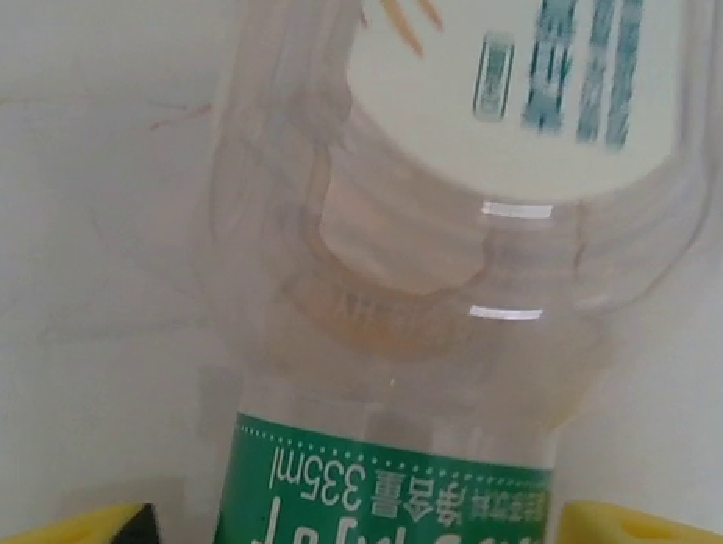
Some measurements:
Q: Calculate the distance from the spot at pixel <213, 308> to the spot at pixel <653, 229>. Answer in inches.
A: 3.3
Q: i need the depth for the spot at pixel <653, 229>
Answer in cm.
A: 12.1
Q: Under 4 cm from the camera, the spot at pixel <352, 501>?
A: No
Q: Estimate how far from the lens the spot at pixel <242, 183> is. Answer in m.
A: 0.111
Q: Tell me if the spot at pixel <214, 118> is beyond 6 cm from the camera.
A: Yes
